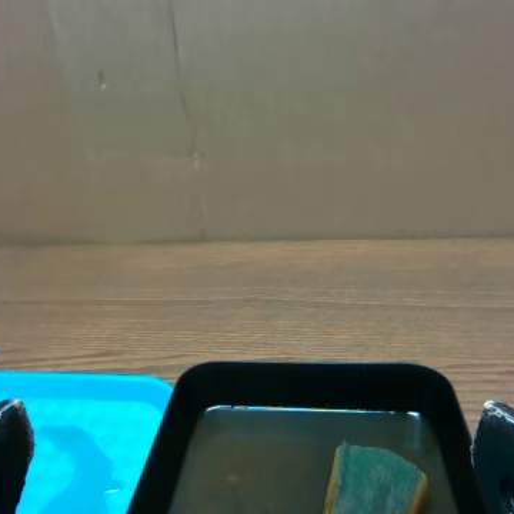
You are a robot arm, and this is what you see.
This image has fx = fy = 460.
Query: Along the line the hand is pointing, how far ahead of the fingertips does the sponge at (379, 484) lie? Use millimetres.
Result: 104
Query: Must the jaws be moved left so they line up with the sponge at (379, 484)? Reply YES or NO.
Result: NO
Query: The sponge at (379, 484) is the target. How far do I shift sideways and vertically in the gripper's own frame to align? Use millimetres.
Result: 69 right and 145 down
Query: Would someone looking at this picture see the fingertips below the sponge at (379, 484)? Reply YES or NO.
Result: NO
